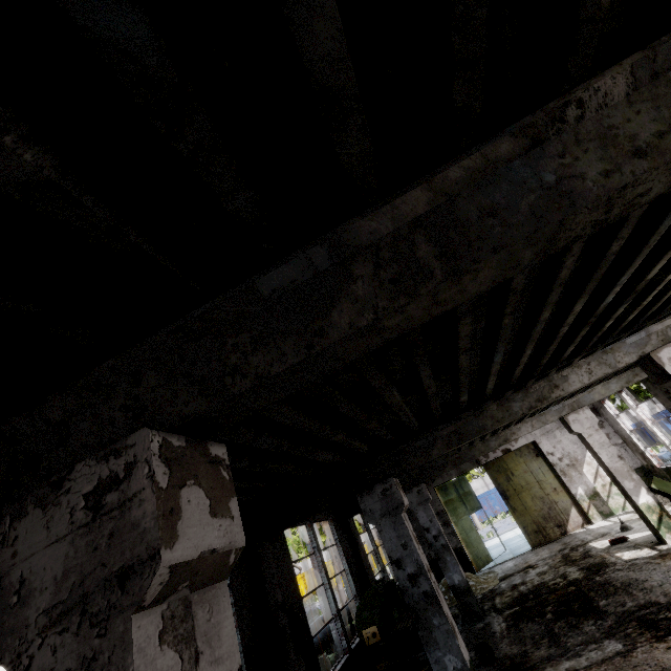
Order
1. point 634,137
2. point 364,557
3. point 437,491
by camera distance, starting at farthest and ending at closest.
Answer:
point 437,491 → point 364,557 → point 634,137

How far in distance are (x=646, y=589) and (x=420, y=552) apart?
573cm

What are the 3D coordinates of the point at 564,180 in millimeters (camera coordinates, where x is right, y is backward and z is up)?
(942, -1379, 636)

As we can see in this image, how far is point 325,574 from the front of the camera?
9.48 meters

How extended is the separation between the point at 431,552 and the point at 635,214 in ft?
57.6

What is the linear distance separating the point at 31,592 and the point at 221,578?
719 millimetres

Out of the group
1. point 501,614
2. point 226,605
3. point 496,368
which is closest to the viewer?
point 226,605

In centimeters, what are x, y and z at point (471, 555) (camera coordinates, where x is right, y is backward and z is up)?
(643, -1588, -1040)

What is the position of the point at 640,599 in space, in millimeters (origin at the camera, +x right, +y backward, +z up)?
(6546, -7211, -5667)

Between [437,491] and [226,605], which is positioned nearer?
[226,605]

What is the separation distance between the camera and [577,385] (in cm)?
632

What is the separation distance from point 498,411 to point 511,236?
5962 mm

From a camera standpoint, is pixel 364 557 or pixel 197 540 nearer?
pixel 197 540

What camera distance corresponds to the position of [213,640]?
140 cm

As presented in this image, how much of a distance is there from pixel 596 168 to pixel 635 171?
0.14m

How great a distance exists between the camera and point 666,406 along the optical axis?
1156 cm

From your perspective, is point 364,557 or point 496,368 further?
point 364,557

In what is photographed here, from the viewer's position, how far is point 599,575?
367 inches

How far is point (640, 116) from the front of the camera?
1351mm

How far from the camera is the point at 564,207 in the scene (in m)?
1.37

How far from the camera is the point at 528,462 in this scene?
54.0 feet

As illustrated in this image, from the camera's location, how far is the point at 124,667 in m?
1.09

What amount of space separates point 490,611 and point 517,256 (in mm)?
13074
